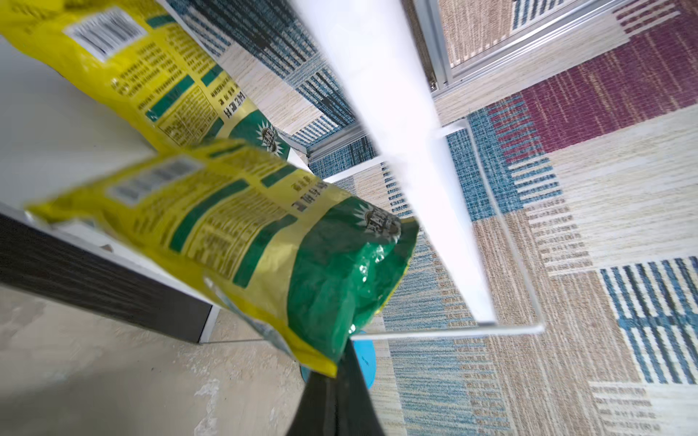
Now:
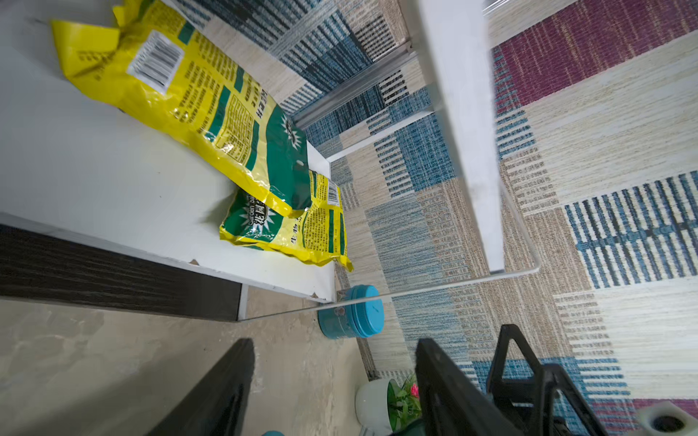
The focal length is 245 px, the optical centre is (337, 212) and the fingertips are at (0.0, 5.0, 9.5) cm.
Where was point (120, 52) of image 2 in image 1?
[65, 14]
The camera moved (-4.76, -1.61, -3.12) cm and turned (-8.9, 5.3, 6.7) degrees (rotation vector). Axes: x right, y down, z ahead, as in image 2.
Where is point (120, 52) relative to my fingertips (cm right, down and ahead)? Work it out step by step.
In image 1: (65, 14)
Lens distortion: small
Without the rotation = (65, 14) rotated by (8.9, -5.3, -6.7) degrees = (-76, -46)
Disparity in x = -76 - 120 = -196 px
Pixels from centre = -76 - 337 = -413 px
Depth = (focal length * move right - pixels from centre * move ahead) / disparity = (245 * (-4.76) - (-413) * (-3.12)) / (-196) = (-1166.2 - 1288.56) / (-196) = -2454.76 / (-196) = 12.5 cm
Right of the camera ~ -11.1 cm
Down from the camera ~ -7.7 cm
From the fingertips = (right, down, depth) - fingertips = (-11.1, -7.7, 12.5) - (0.0, 5.0, 9.5) = (-11.1, -12.7, 3.0) cm
Would closing now pinch that exact spot? no
